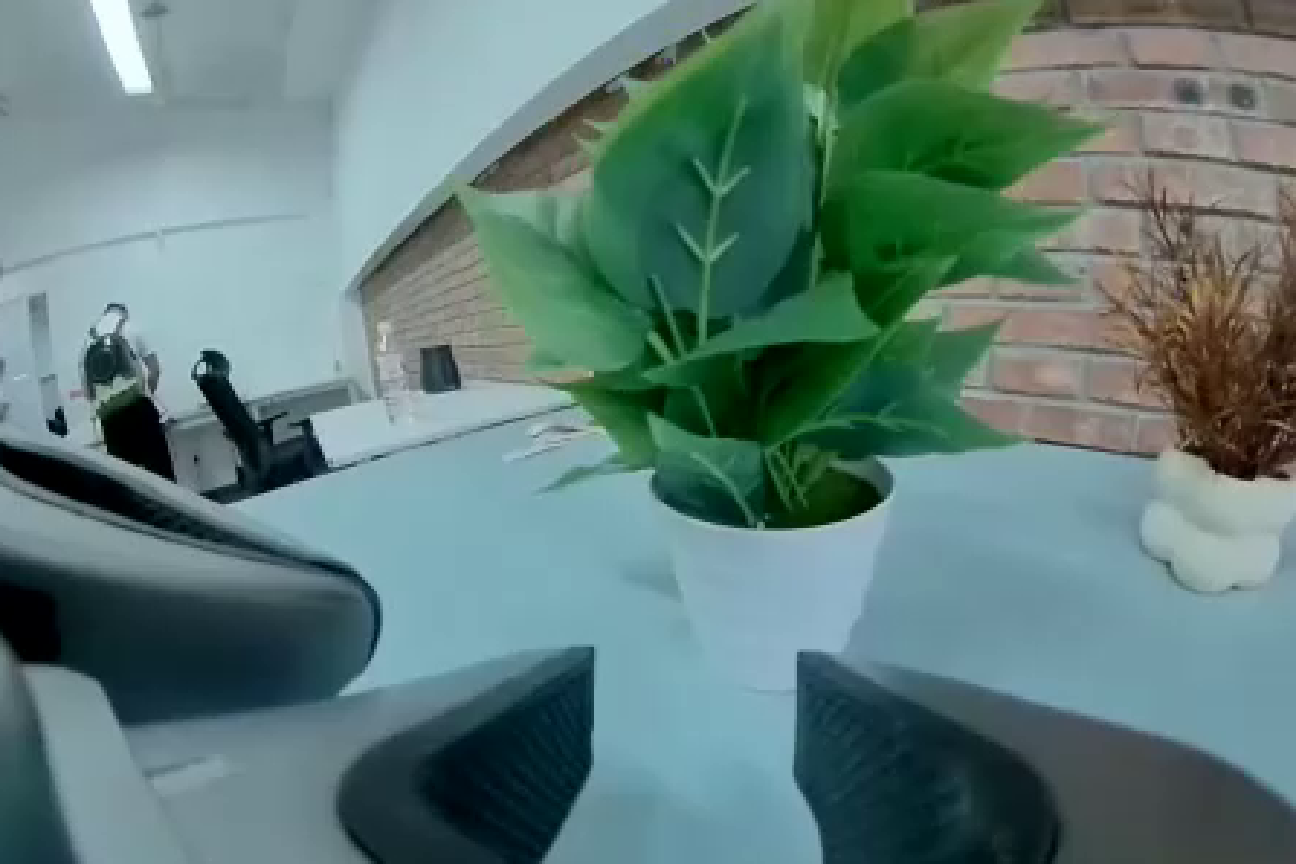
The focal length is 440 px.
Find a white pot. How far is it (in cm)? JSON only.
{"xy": [766, 592], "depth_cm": 15.7}
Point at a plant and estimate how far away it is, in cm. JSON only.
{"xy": [766, 160], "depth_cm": 9.9}
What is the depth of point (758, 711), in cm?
17.0
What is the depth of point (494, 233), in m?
0.112
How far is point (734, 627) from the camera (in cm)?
17.1
